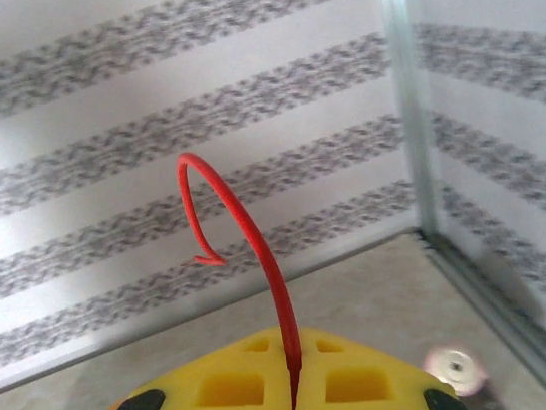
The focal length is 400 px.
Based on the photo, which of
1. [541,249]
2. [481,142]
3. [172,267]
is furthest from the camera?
[172,267]

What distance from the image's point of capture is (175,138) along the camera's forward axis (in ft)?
2.043

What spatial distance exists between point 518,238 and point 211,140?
18.45 inches

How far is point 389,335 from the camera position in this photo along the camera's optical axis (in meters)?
0.578

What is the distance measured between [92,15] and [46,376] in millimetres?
638

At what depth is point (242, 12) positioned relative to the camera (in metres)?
0.556

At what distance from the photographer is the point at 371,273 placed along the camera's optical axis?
0.695 meters

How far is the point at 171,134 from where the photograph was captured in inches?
24.35

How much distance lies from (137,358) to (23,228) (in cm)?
29.1

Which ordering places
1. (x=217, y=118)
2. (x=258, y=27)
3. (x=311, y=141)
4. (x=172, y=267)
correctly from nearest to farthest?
(x=258, y=27), (x=217, y=118), (x=311, y=141), (x=172, y=267)

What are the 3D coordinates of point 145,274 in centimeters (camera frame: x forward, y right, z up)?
(72.1, -23.0, -12.6)

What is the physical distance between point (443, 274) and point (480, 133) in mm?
247

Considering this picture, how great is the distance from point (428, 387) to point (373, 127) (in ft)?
2.106

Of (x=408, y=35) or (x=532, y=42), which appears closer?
(x=532, y=42)

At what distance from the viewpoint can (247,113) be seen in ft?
2.044

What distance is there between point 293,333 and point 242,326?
2.095ft

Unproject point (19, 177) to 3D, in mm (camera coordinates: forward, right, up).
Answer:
(608, -386, 42)

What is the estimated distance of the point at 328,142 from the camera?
66.7 cm

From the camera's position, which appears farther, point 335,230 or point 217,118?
point 335,230

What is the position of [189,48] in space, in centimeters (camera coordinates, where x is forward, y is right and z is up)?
(56.7, -12.0, 22.5)

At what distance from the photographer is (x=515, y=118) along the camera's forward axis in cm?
43.3

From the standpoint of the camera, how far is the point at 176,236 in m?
0.699

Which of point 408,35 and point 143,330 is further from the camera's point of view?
point 143,330
